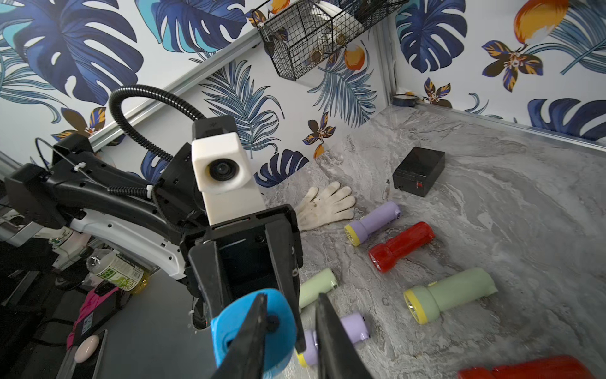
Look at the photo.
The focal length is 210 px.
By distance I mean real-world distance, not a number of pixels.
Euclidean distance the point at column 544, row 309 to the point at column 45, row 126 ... 998 millimeters
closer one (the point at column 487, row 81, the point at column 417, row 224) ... the point at column 417, row 224
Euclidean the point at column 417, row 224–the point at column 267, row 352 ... 411 millimeters
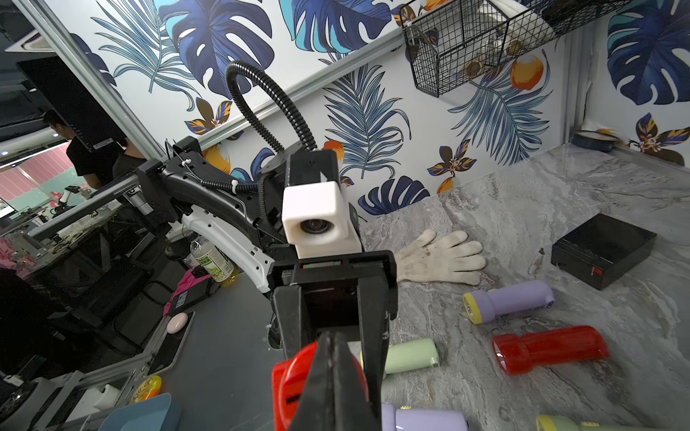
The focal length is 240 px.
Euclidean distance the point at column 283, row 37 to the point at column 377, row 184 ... 429 millimeters
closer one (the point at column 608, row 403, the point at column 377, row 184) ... the point at column 608, row 403
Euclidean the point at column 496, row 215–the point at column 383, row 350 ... 531 millimeters
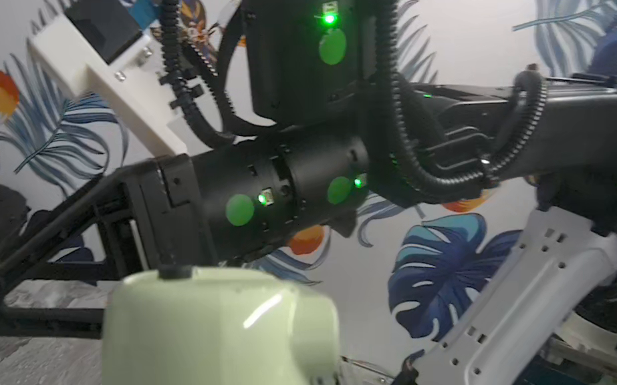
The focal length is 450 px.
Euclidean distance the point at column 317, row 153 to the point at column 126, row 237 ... 107 millimeters
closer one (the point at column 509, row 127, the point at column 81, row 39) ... the point at column 81, row 39
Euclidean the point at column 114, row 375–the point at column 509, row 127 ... 288 millimeters
